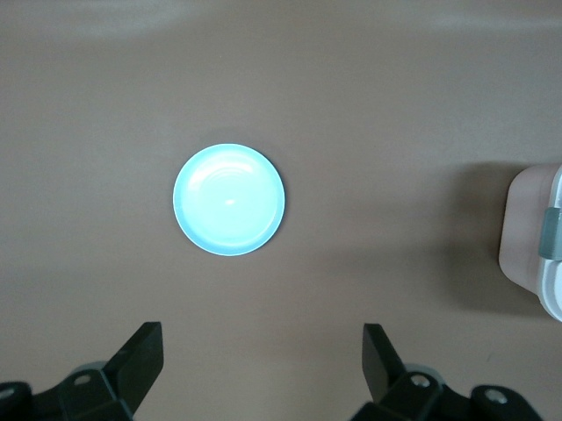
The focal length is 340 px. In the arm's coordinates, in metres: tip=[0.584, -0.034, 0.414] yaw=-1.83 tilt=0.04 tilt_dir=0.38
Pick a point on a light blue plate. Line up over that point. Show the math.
Light blue plate: at (229, 193)
Spot straight below the gripper: (284, 237)
Gap right in the picture ≈ -0.091 m
Gap up in the picture ≈ 0.076 m
Picture right, in the arm's axes = (cos(yaw), sin(yaw)) = (cos(-1.83), sin(-1.83)) = (-0.256, -0.967)
Picture up, in the arm's axes = (-sin(yaw), cos(yaw)) = (0.967, -0.256)
Move = gap right × picture right + gap up × picture up = -0.091 × (-0.256, -0.967) + 0.076 × (0.967, -0.256) = (0.097, 0.069) m
Goal = tip + move = (0.584, -0.034) + (0.097, 0.069) = (0.681, 0.035) m
Length of the move = √(0.097² + 0.069²) = 0.119 m
Lined up already (within 0.02 m)? 0.119 ≥ 0.02, so no
